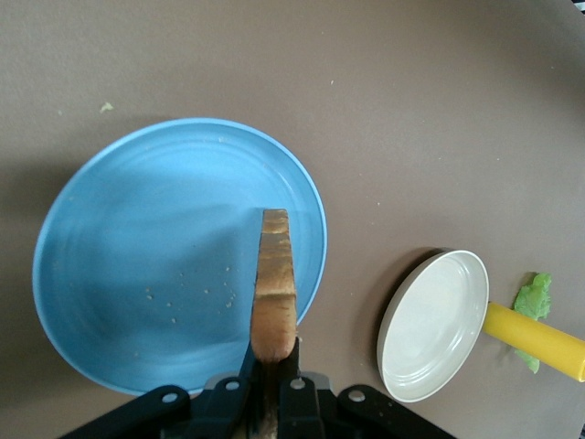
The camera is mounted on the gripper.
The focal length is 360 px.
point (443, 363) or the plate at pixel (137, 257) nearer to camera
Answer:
The plate at pixel (137, 257).
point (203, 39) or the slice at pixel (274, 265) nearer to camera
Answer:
The slice at pixel (274, 265).
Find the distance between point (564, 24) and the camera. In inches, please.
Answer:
18.5 inches.
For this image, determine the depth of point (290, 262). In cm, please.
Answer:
16.8 centimetres.
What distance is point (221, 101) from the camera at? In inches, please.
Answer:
10.0 inches.
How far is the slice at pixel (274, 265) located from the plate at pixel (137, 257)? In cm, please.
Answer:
12.0 centimetres.
